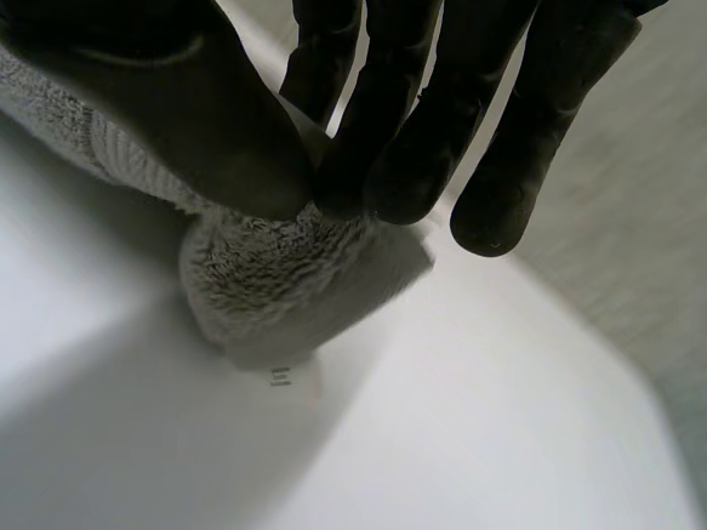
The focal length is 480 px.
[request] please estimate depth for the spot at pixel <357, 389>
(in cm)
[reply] About 24.6 centimeters
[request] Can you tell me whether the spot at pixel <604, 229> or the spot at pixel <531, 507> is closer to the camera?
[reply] The spot at pixel <531, 507>
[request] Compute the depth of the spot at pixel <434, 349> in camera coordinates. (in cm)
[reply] About 32.1 centimeters
